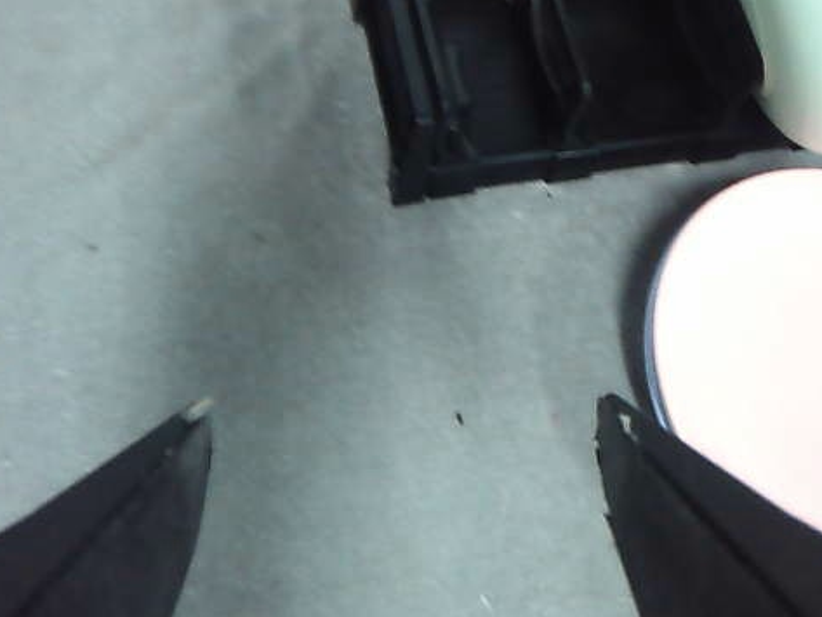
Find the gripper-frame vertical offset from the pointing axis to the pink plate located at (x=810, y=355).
Down 0.118 metres
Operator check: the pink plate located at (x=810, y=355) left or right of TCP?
Right
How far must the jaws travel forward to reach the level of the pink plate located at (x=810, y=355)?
0.232 metres
